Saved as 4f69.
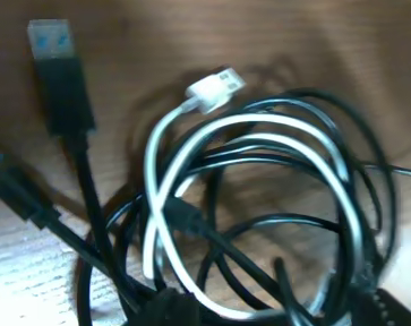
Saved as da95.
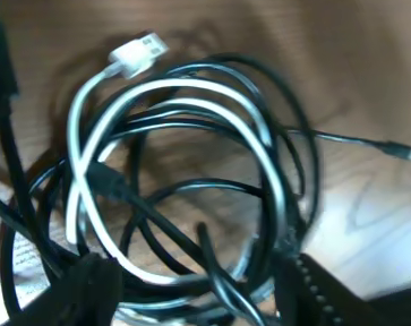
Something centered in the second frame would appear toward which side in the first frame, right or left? right
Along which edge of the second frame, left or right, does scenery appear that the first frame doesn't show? right
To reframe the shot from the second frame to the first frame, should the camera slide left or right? left
